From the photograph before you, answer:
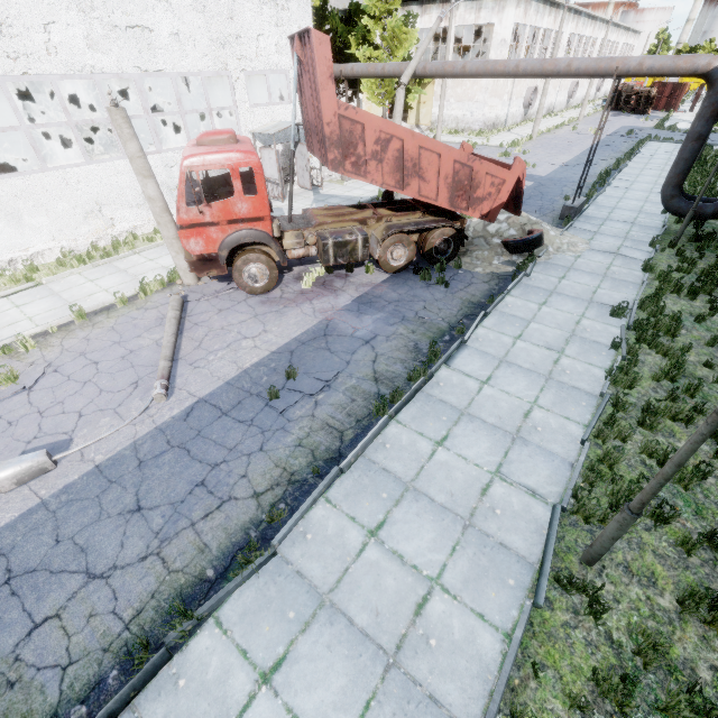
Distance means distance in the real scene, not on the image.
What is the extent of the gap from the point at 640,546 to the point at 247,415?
6563mm

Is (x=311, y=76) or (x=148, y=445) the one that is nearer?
(x=148, y=445)

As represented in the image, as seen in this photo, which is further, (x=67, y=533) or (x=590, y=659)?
(x=67, y=533)

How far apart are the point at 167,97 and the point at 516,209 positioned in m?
35.6

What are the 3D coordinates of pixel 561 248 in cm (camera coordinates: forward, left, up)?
(1288, -726, 396)

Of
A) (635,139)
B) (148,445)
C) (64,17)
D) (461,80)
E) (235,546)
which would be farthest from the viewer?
(461,80)

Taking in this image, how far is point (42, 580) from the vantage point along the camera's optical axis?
15.6 ft

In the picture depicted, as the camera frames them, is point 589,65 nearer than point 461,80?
Yes

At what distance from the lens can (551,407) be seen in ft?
23.0

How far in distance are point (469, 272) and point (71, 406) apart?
1107cm

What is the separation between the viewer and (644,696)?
12.5 ft

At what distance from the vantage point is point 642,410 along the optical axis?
6.84m

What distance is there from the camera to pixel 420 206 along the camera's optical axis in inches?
456

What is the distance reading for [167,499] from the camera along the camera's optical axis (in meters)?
5.63

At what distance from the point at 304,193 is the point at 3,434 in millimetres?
16740

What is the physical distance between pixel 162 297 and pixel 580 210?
17.0m

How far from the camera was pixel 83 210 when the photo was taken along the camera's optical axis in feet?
42.7

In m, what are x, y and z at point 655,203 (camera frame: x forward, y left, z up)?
(17.05, -14.09, 7.38)

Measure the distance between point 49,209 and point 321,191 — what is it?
11967 millimetres

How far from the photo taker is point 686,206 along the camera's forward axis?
12953 mm

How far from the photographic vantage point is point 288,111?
59.1ft

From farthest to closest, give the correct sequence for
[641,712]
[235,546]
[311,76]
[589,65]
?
[589,65] → [311,76] → [235,546] → [641,712]

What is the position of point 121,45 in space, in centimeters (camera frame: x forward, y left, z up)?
(1212, 801, 1059)
